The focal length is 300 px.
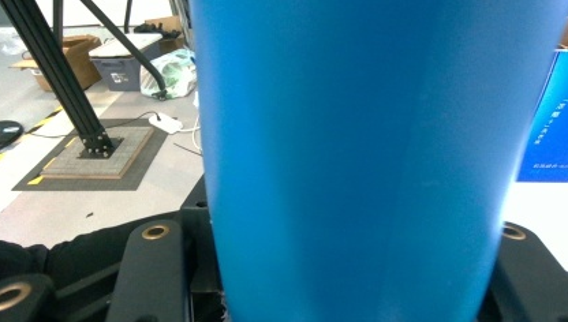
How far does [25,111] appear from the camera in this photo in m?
2.068

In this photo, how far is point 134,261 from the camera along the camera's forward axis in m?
0.065

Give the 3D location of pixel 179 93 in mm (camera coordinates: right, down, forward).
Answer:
(-746, -483, 2119)

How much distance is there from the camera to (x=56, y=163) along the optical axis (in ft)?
5.049

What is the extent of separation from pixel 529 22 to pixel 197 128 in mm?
1799

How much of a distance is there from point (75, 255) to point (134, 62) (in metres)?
1.938

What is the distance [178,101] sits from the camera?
6.640 feet

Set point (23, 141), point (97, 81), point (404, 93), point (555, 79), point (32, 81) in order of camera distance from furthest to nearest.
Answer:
point (32, 81)
point (97, 81)
point (23, 141)
point (555, 79)
point (404, 93)

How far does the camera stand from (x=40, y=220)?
4.096ft

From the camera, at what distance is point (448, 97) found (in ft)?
0.128

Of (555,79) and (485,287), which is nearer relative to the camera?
(485,287)

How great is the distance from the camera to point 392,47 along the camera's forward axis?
0.036m

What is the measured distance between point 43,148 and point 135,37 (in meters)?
1.139

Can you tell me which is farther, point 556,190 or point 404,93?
point 556,190

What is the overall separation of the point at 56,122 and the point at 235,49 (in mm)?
2389

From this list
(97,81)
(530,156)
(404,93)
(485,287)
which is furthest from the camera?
(97,81)

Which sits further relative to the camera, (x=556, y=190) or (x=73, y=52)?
(x=73, y=52)

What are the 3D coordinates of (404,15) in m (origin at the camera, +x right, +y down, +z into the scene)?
(0.014, -0.017, 0.035)

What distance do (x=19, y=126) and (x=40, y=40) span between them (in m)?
1.045

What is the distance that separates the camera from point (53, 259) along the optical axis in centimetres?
41.1

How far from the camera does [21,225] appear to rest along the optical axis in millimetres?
1231

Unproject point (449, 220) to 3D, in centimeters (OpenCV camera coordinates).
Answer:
(2.7, 1.0, 4.8)

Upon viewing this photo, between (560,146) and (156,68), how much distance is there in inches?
82.66
